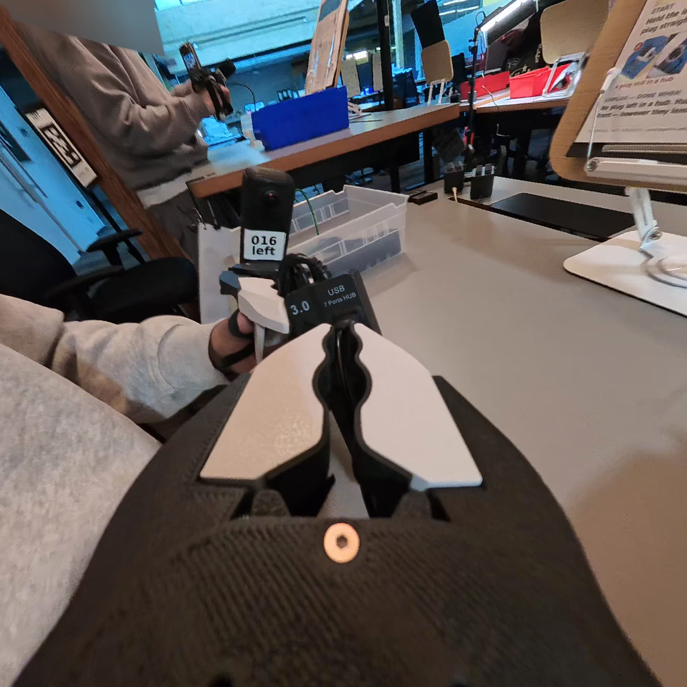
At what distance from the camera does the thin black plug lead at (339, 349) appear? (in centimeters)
Depth: 13.6 centimeters.
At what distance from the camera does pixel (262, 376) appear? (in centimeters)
Depth: 9.4 centimeters.
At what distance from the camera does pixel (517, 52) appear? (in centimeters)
Depth: 201.1 centimeters.
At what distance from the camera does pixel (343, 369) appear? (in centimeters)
Depth: 13.5 centimeters.
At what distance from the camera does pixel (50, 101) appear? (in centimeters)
Depth: 124.6 centimeters.
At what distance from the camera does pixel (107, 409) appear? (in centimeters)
Depth: 27.5 centimeters.
